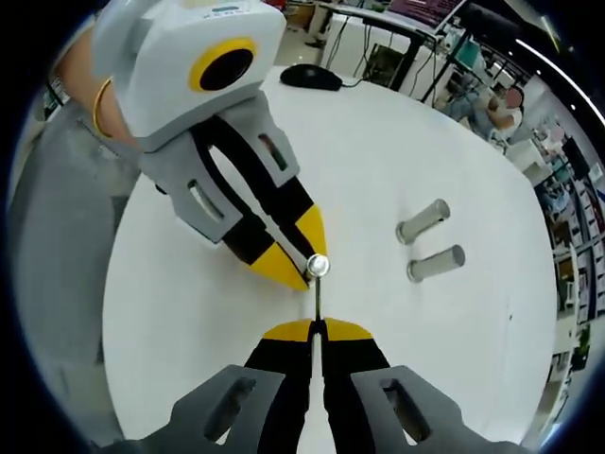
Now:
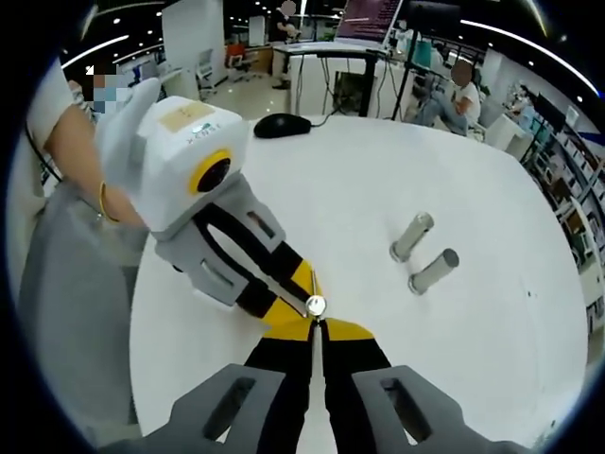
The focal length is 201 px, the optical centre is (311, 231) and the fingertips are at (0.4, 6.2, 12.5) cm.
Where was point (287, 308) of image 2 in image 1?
[284, 259]
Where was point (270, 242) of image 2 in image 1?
[280, 175]
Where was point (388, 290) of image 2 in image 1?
[386, 270]
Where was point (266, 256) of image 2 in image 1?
[270, 190]
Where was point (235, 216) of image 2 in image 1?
[244, 136]
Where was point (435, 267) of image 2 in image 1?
[439, 260]
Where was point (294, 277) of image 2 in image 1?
[299, 223]
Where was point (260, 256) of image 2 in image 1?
[263, 190]
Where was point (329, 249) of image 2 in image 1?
[338, 211]
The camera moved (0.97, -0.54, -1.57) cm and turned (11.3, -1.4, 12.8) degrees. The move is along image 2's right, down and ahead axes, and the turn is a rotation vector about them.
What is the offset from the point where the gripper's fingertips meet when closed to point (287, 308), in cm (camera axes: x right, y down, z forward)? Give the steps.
Same point in image 1: (284, 259)
Lens distortion: too large to triangulate
Depth by eye ≈ 13.4 cm
Right of the camera ≈ -1.7 cm
Down from the camera ≈ 5.5 cm
Offset = (right, down, depth) - fingertips = (-1.7, 5.5, 13.4) - (0.4, 6.2, 12.5) = (-2.1, -0.7, 0.9) cm
Between the fingers? maybe
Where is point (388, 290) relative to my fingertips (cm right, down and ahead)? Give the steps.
Same point in image 1: (386, 270)
Lens distortion: too large to triangulate
Depth by eye ≈ 19.0 cm
Right of the camera ≈ 7.8 cm
Down from the camera ≈ 6.1 cm
Offset = (right, down, depth) - fingertips = (7.8, 6.1, 19.0) - (0.4, 6.2, 12.5) = (7.4, -0.1, 6.5) cm
Between the fingers? no
